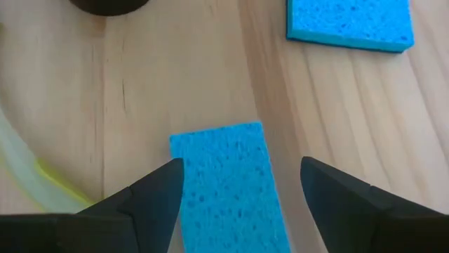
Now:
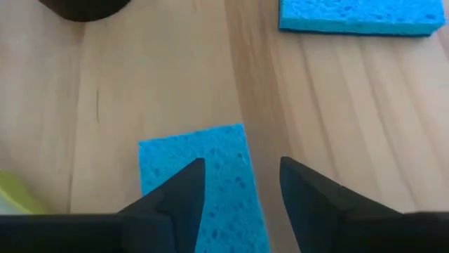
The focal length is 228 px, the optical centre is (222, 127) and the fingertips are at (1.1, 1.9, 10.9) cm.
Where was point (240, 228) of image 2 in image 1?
[260, 208]
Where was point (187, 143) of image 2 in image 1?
[214, 137]
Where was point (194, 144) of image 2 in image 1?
[220, 138]
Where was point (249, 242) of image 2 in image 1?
[268, 219]
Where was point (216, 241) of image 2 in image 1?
[241, 219]
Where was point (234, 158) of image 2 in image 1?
[255, 151]
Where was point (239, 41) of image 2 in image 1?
[252, 45]
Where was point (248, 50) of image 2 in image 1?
[261, 53]
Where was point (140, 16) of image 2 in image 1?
[160, 15]
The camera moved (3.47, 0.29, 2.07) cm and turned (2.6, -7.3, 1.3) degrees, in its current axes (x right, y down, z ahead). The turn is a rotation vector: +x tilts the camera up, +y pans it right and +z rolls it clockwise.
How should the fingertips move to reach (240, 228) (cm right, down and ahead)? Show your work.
Match in image 1: (260, 208)
Lens distortion: small
Without the rotation = (260, 208) rotated by (-2.6, 7.3, -1.3) degrees = (294, 221)
Shift in x = 294 - 240 = 54 px
Pixels from centre = 294 - 222 = 72 px
Depth = (focal length * move right - pixels from centre * move ahead) / shift = (228 * 3.47 - 72 * 2.07) / 54 = (791.16 - 149.04) / 54 = 642.12 / 54 = 11.9 cm
Right of the camera = (x - centre x) * depth / focal length = (240 - 222) * 11.9 / 228 = 0.9 cm
Down from the camera = (y - centre y) * depth / focal length = (228 - 127) * 11.9 / 228 = 5.3 cm
Offset = (right, down, depth) - fingertips = (0.9, 5.3, 11.9) - (1.1, 1.9, 10.9) = (-0.2, 3.4, 1.0) cm
Would closing now pinch that exact spot? no
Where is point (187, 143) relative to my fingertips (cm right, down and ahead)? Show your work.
Match in image 1: (214, 137)
Lens distortion: small
Without the rotation = (214, 137) rotated by (-2.6, 7.3, -1.3) degrees = (243, 147)
Shift in x = 243 - 187 = 56 px
Pixels from centre = 243 - 222 = 21 px
Depth = (focal length * move right - pixels from centre * move ahead) / shift = (228 * 3.47 - 21 * 2.07) / 56 = (791.16 - 43.47) / 56 = 747.69 / 56 = 13.4 cm
Right of the camera = (x - centre x) * depth / focal length = (187 - 222) * 13.4 / 228 = -2.1 cm
Down from the camera = (y - centre y) * depth / focal length = (143 - 127) * 13.4 / 228 = 0.9 cm
Offset = (right, down, depth) - fingertips = (-2.1, 0.9, 13.4) - (1.1, 1.9, 10.9) = (-3.2, -1.0, 2.5) cm
Would closing now pinch that exact spot? no
